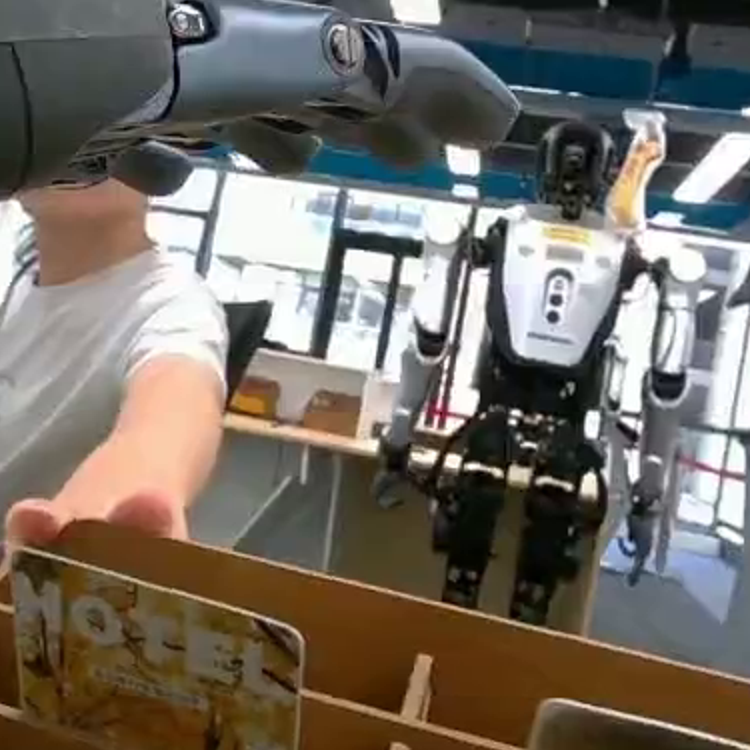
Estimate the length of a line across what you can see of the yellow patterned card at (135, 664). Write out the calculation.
Real span ≈ 4.7 cm
Endpoints: (15, 626), (299, 716)
Span in the image = √((299 - 15)² + (716 - 626)²) = 298 px
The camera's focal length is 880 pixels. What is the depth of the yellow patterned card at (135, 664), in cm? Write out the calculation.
Depth = focal length × real span / span in the image = 880 × 4.7 / 298 = 13.9 cm
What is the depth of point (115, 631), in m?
0.134
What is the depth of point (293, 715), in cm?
13.0
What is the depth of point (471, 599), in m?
2.110
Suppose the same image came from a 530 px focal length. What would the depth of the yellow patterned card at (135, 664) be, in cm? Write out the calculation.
Depth = focal length × real span / span in the image = 530 × 4.7 / 298 = 8.4 cm
